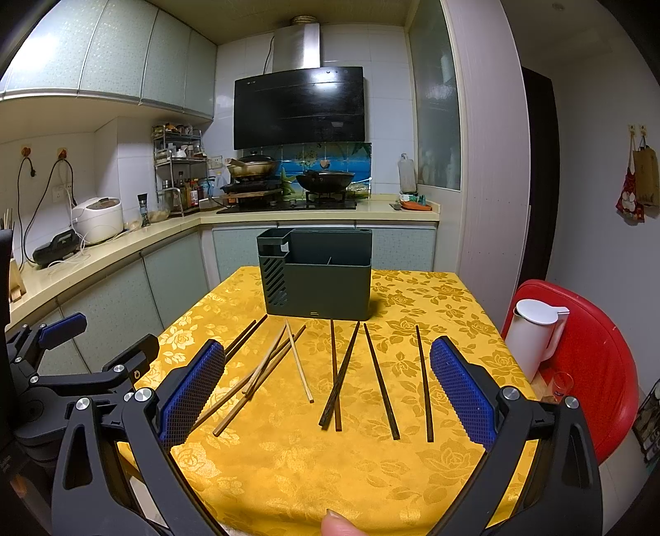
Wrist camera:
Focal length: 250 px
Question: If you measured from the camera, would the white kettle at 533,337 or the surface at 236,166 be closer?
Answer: The white kettle at 533,337

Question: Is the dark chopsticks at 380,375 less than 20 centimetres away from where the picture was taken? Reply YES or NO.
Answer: NO

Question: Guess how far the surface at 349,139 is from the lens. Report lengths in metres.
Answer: 1.38 metres

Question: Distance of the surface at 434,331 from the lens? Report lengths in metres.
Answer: 0.43 metres

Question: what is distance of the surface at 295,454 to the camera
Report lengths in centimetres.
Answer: 22 centimetres

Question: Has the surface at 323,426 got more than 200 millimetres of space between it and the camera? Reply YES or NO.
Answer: YES

